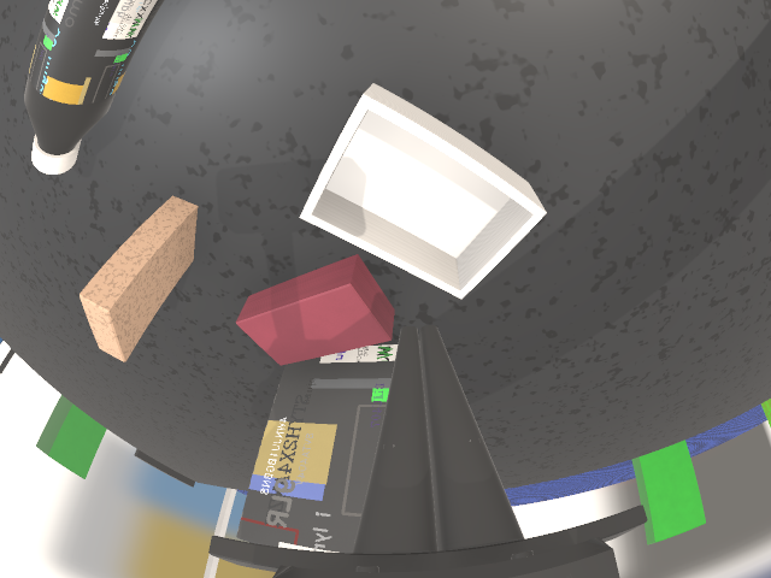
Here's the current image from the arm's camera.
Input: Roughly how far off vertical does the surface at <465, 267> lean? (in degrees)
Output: 0
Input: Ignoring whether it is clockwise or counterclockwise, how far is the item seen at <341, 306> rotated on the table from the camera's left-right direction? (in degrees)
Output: 27
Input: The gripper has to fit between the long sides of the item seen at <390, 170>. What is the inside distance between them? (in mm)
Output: 49
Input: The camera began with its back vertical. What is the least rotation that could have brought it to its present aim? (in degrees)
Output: 47
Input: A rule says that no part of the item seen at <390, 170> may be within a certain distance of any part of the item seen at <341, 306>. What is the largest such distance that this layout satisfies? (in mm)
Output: 24
